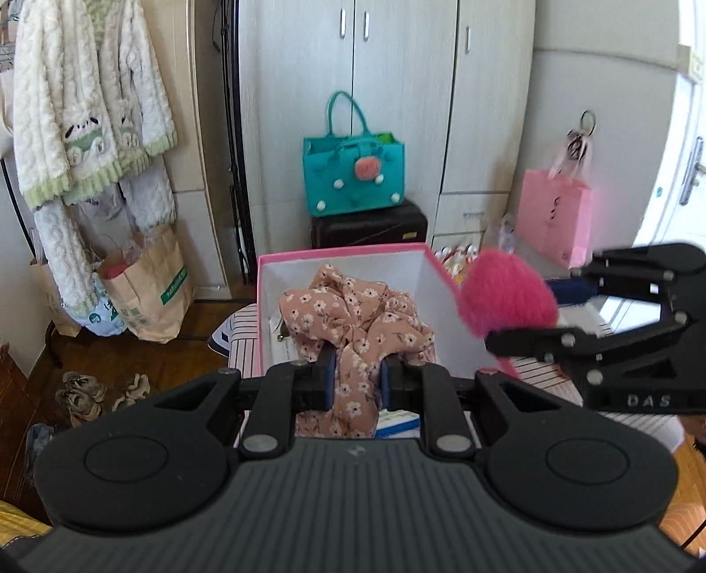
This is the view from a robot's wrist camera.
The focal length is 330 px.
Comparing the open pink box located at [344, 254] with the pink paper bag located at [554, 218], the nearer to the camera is the open pink box.
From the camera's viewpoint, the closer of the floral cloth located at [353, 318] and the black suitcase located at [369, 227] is the floral cloth.
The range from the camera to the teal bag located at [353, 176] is 89.4 centimeters.
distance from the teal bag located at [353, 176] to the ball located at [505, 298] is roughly 80.0 centimeters
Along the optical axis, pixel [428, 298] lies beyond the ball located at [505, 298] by 24.7 centimeters.
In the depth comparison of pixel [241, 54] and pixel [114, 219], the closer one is pixel [241, 54].
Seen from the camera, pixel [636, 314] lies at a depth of 82.0 centimeters.
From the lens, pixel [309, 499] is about 4.4 centimeters away.
